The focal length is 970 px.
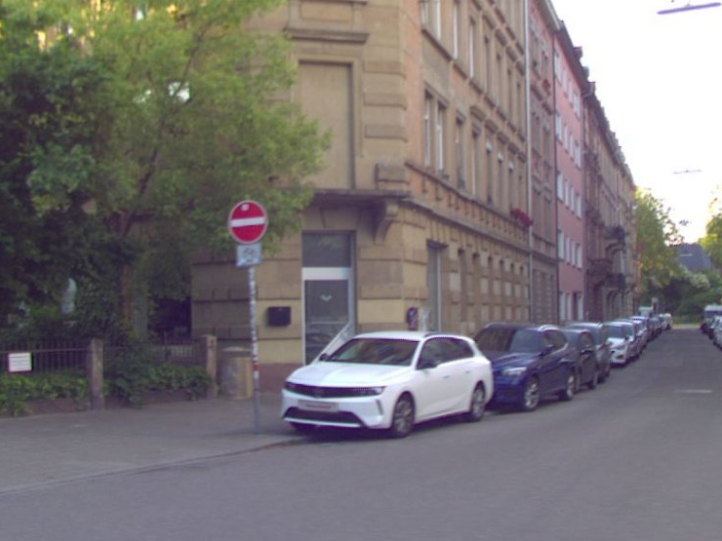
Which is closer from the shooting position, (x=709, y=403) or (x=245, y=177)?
(x=245, y=177)

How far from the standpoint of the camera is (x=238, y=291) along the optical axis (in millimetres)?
20654

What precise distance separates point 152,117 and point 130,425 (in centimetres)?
492

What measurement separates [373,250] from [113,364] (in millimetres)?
6403

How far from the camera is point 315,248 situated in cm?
2129

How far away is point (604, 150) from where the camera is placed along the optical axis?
254 ft

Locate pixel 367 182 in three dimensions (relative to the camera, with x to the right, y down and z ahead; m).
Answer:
(0.13, -1.85, 21.28)

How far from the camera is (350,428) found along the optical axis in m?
13.0

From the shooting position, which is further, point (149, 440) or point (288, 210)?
point (288, 210)

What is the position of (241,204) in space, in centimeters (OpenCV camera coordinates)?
(-200, -106, 1618)

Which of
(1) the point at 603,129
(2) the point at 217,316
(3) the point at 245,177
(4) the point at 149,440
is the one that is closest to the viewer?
(4) the point at 149,440

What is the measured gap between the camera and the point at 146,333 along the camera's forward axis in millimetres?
20894

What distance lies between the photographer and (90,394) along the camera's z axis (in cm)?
1713

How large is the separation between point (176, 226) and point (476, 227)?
38.3ft

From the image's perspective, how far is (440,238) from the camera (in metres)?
24.6

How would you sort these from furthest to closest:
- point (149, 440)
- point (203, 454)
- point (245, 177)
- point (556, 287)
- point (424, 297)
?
point (556, 287)
point (424, 297)
point (245, 177)
point (149, 440)
point (203, 454)

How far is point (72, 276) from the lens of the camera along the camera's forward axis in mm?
17508

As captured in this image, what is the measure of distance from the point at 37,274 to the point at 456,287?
12898 mm

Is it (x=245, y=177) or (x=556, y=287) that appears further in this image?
(x=556, y=287)

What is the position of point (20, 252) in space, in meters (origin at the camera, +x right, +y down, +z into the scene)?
(-5.35, -0.27, 15.16)

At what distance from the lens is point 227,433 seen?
1408 cm

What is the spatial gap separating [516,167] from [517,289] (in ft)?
14.6

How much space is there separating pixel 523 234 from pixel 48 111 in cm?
2535
